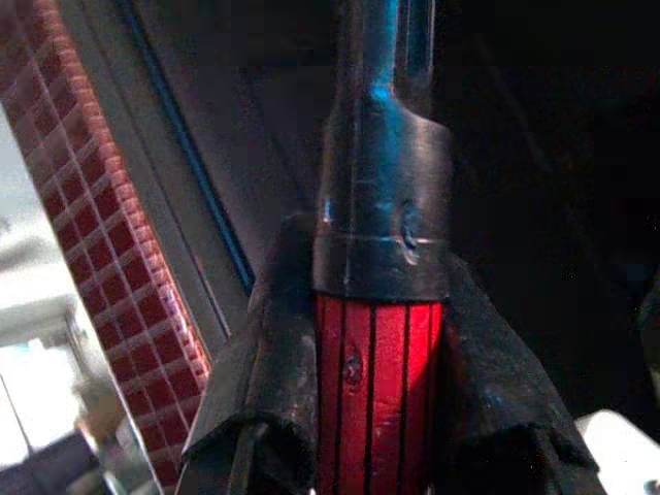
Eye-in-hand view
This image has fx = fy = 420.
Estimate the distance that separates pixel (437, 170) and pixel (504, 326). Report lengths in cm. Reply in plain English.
The straight-line distance between pixel (437, 170) and pixel (504, 326) is 2.6 cm.
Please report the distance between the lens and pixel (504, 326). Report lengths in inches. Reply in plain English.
Pixel (504, 326) is at a depth of 2.5 in.
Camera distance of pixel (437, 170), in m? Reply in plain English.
The distance between the lens and pixel (437, 170) is 0.061 m.
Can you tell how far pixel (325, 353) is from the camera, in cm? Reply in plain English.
The distance between the lens and pixel (325, 353) is 6.3 cm.
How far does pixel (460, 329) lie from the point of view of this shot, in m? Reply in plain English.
The depth of pixel (460, 329) is 0.062 m.
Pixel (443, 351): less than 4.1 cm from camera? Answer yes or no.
No.
